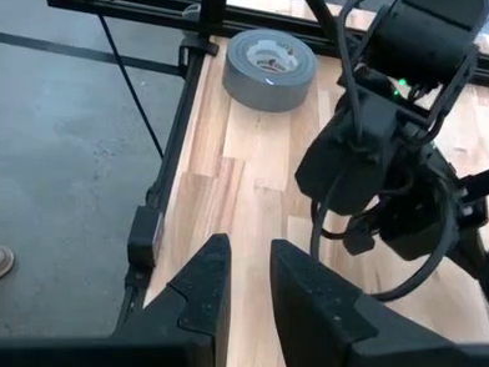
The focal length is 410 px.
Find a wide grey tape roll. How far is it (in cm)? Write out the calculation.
Pixel: (271, 61)
Endpoints: (226, 64), (314, 77)
Size in pixels = √((314 - 226)² + (77 - 64)²) = 89 px
True size ≈ 12.6 cm
Distance from the camera = focal length · true size / size in pixels = 410 · 12.6 / 89 = 58.0 cm
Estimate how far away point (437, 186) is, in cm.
30.5
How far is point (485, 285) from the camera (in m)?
0.366
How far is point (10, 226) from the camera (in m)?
1.273
